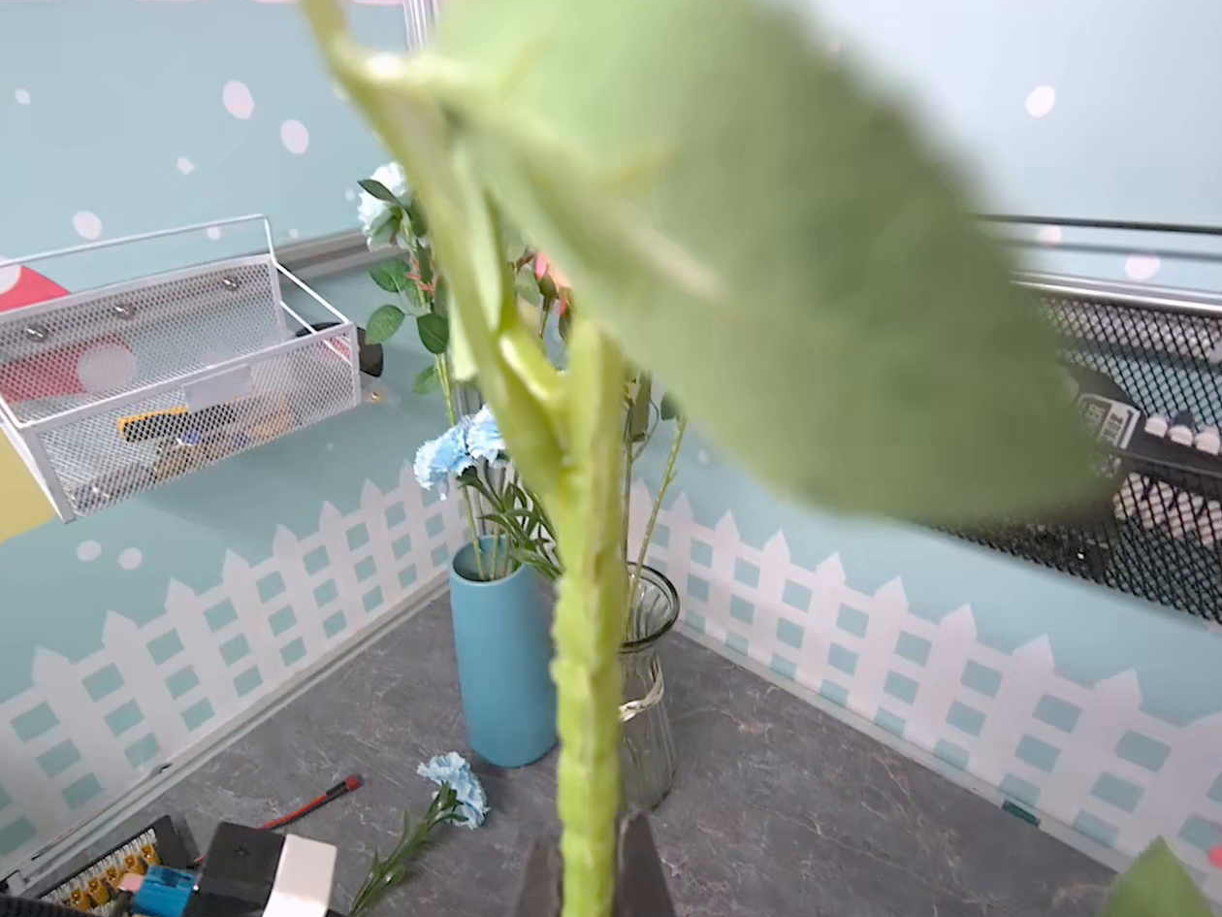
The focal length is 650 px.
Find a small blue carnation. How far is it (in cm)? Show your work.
Location: (466, 776)
Endpoints: (435, 755), (480, 826)
Size in the image = √((480 − 435)² + (826 − 755)²) = 84 px
True size ≈ 7.3 cm
Depth = focal length × true size / size in the image = 650 × 7.3 / 84 = 56.5 cm
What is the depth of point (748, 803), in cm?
62.2
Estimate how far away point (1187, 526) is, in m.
0.348
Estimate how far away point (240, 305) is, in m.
0.624
